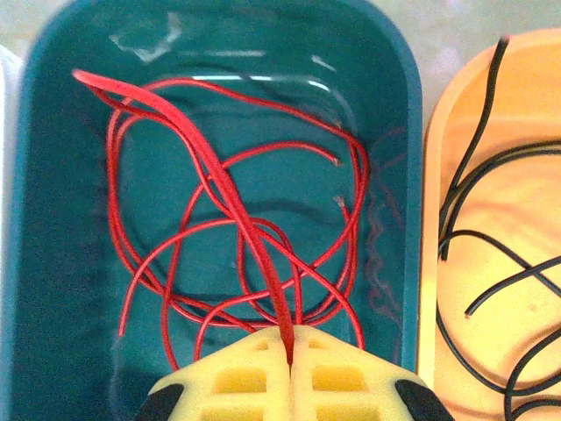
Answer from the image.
[INFO] the point at x=544, y=96/the point at x=20, y=255 closer to camera: the point at x=20, y=255
[INFO] camera range to the point at x=443, y=248: 18.8 cm
[INFO] measured depth of the point at x=517, y=349: 18.6 cm
[INFO] the point at x=198, y=368 depth estimate: 6.9 cm
[INFO] camera depth of the point at x=121, y=364: 19.6 cm
[INFO] the point at x=45, y=85 camera range: 14.4 cm
